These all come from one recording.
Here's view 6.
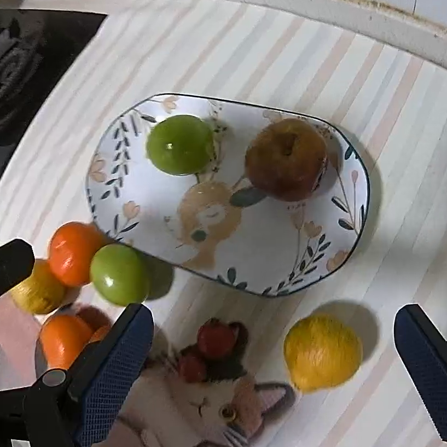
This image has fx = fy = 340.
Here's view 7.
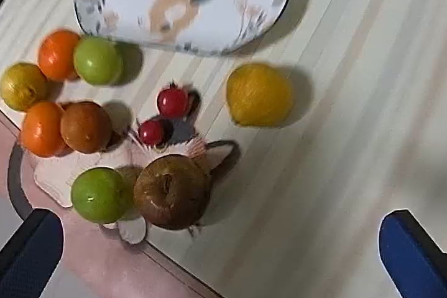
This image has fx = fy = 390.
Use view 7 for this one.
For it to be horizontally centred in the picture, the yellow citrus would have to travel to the right.
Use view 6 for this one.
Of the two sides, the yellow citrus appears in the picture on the right.
